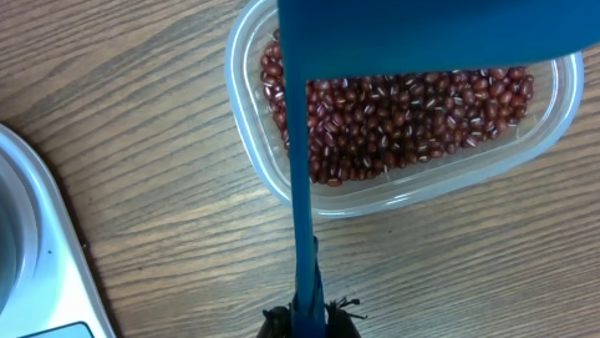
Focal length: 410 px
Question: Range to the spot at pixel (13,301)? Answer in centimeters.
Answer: 27 centimeters

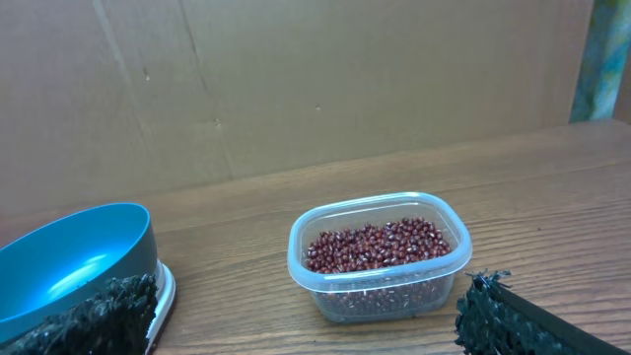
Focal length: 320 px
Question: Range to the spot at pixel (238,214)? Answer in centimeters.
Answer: 52 centimeters

